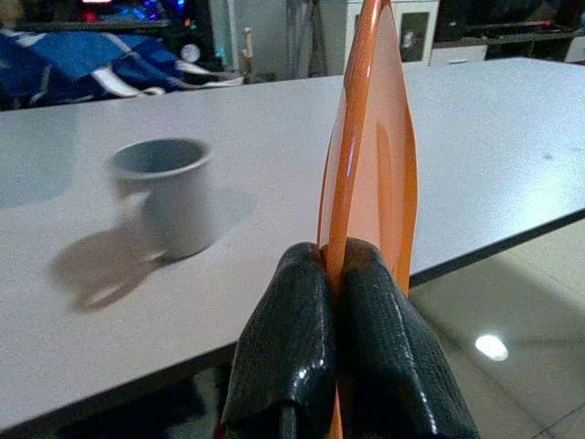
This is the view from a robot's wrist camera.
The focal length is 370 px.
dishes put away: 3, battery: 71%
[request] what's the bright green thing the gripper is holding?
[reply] the thing in the gripper is orange, not green, and it looks like a plate.
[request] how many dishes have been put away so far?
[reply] 3 dishes have been put away so far.
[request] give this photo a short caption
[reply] gripper holding an orange plate near a mug
[request] Next: the mug at pixel x=169, y=193 or the spot at pixel x=393, y=175, which is closer to the camera?
[reply] The spot at pixel x=393, y=175.
[request] I want to know how far the spot at pixel x=169, y=55 is from the camera.
[reply] Approximately 95.5 cm.
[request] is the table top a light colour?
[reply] yes, it's whitish
